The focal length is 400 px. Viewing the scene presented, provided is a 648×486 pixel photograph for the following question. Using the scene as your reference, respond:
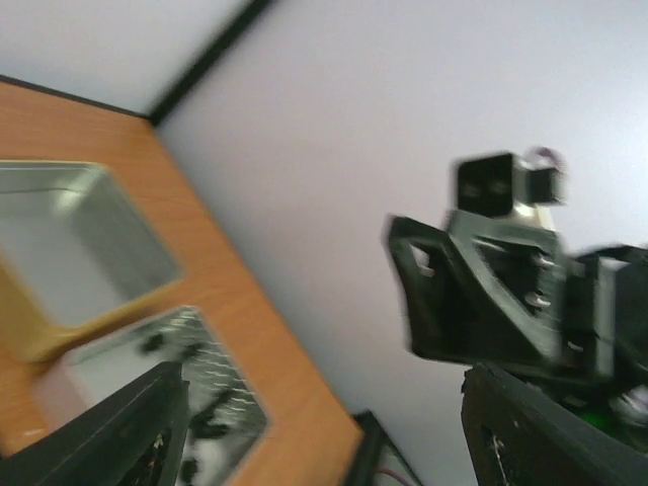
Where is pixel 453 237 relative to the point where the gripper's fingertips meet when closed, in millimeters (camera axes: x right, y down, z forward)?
(53, -38, 67)

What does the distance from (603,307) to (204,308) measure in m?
0.48

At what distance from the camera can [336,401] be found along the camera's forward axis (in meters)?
0.68

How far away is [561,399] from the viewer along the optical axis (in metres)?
0.25

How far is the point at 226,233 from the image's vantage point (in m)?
0.80

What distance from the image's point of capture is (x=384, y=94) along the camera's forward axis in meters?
0.69

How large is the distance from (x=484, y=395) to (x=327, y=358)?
27.27 inches

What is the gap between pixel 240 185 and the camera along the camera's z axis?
2.568ft

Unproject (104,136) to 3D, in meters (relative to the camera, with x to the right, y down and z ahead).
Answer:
(-0.346, -0.173, 0.629)

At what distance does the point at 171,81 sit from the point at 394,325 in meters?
0.64

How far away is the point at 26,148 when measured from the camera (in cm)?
48.6

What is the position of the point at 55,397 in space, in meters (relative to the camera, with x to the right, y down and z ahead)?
(-0.213, 0.123, 0.313)

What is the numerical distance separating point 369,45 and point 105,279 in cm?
56.4

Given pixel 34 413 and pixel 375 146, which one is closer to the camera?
pixel 34 413

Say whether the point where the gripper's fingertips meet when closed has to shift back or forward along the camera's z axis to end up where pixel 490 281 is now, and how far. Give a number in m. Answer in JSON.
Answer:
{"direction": "forward", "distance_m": 0.073}

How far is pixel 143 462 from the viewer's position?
80 millimetres

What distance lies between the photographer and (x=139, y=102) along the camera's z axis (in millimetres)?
774

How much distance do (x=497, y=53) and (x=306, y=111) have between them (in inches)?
13.15

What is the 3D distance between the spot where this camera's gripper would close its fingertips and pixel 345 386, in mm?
696

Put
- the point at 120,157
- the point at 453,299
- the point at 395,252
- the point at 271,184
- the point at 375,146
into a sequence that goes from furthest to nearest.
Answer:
the point at 271,184, the point at 375,146, the point at 120,157, the point at 453,299, the point at 395,252

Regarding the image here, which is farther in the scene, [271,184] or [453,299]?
[271,184]

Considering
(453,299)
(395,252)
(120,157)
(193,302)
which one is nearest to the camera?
(395,252)

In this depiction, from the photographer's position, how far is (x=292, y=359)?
2.131ft

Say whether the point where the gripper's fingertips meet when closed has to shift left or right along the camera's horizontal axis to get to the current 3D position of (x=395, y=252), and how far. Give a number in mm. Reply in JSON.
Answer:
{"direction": "right", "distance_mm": 32}

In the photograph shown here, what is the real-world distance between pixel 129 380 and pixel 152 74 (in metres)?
0.58

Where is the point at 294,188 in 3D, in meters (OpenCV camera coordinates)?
(-0.050, -0.104, 0.752)

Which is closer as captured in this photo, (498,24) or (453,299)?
(453,299)
